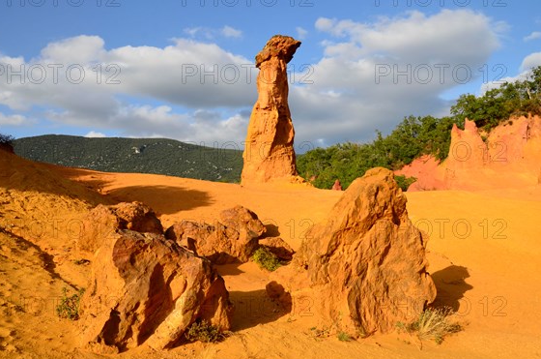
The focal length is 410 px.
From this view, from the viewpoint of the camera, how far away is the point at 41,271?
24.3 ft

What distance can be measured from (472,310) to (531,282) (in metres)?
3.01

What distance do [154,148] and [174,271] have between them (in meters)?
67.4

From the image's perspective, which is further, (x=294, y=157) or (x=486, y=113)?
(x=486, y=113)

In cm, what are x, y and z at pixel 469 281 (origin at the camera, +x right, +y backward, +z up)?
(491, -997, -250)

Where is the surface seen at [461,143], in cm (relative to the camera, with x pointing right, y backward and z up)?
(1324, -2806, 248)

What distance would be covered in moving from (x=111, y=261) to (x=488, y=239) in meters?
11.3

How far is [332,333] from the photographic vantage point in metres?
6.13

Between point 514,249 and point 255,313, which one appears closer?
point 255,313

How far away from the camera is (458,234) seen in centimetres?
1277

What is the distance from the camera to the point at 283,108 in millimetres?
25195

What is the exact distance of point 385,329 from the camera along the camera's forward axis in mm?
6464

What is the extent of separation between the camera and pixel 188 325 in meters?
5.40

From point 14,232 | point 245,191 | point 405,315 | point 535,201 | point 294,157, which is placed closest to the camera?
point 405,315

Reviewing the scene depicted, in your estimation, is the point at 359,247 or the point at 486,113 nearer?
the point at 359,247

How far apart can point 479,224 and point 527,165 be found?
17875 mm

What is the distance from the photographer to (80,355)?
15.8 ft

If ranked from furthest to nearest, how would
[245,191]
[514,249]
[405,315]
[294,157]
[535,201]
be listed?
[294,157] → [245,191] → [535,201] → [514,249] → [405,315]

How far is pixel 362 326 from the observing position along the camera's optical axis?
6.25m

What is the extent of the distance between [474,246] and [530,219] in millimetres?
3056

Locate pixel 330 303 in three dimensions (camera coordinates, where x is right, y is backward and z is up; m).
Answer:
(0.95, -6.41, -1.94)

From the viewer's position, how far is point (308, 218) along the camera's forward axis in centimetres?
1500

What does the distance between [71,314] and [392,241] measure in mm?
5142
